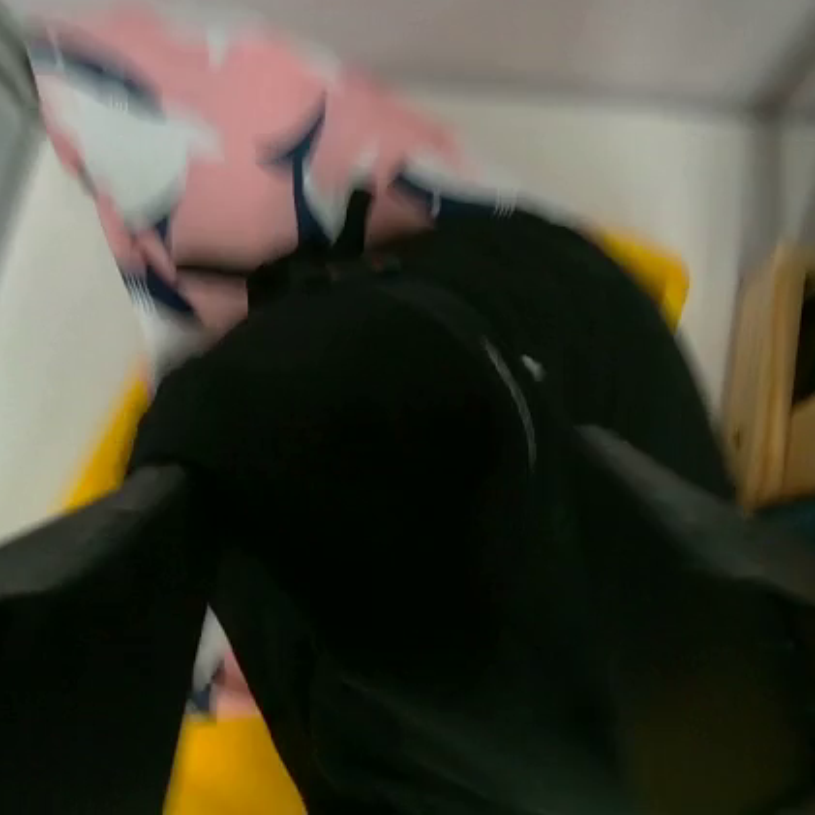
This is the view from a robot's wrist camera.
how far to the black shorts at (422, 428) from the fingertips The black shorts at (422, 428) is 0.7cm away.
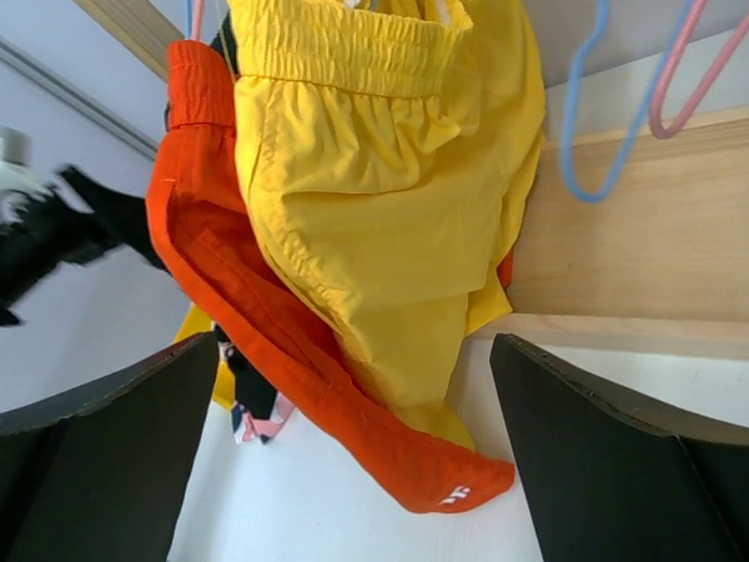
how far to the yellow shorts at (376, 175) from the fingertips The yellow shorts at (376, 175) is 16.4cm away.
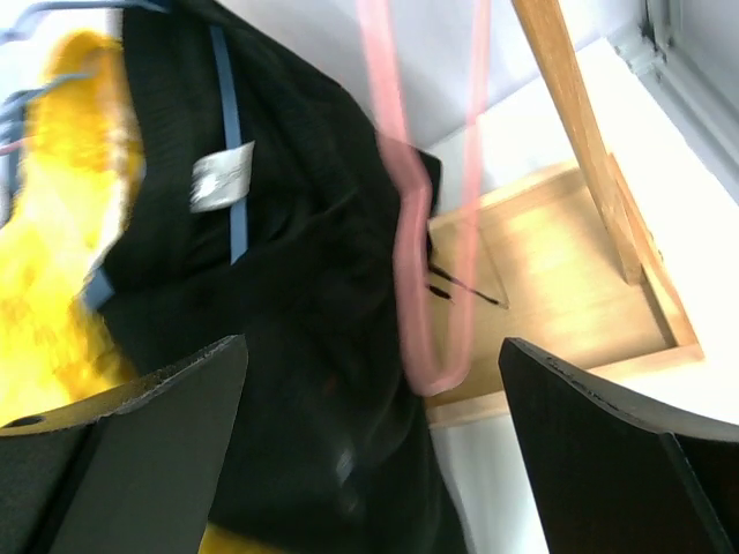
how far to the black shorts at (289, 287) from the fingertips The black shorts at (289, 287) is 10.5cm away.
